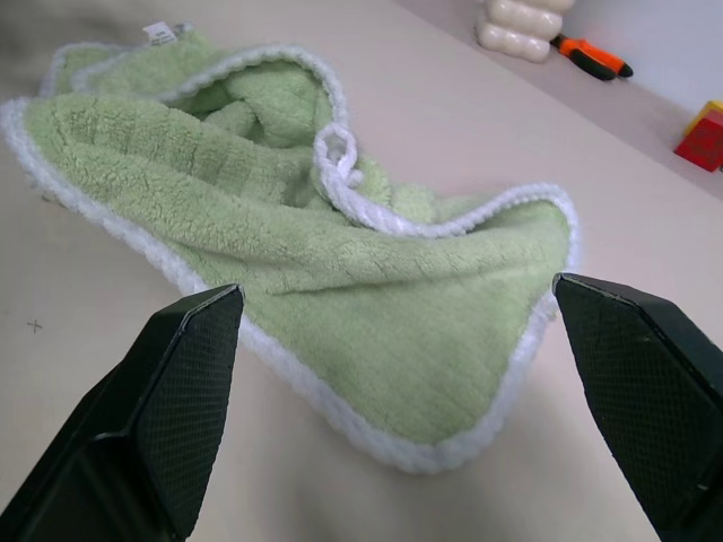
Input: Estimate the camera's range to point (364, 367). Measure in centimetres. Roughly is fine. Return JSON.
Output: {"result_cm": 17}
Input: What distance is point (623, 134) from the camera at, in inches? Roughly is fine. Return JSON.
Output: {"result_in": 17}
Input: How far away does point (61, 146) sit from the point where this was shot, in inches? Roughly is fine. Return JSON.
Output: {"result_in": 6}
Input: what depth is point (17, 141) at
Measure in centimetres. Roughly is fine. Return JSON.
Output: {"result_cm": 15}
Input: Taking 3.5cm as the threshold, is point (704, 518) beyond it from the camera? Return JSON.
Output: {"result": true}
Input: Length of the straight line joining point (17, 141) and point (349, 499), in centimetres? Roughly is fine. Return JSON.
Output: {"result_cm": 16}
